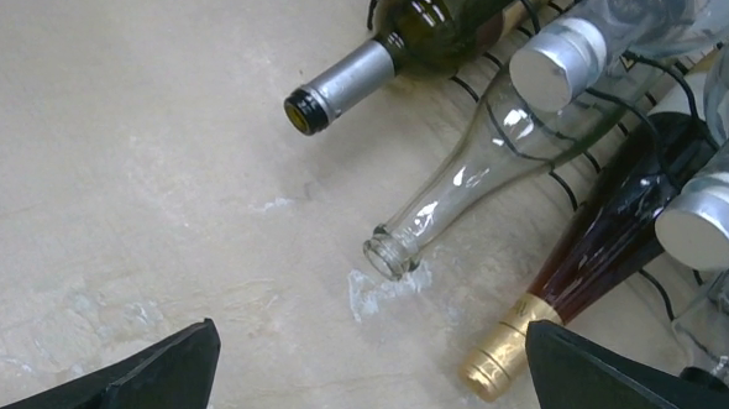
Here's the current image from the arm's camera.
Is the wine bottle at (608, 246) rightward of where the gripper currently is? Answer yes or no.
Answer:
yes
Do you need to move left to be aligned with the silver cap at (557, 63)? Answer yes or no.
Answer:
no
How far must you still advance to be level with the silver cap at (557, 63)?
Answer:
Around 11.6 centimeters to go.
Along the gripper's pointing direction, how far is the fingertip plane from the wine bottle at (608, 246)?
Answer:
Around 13.5 centimeters forward.
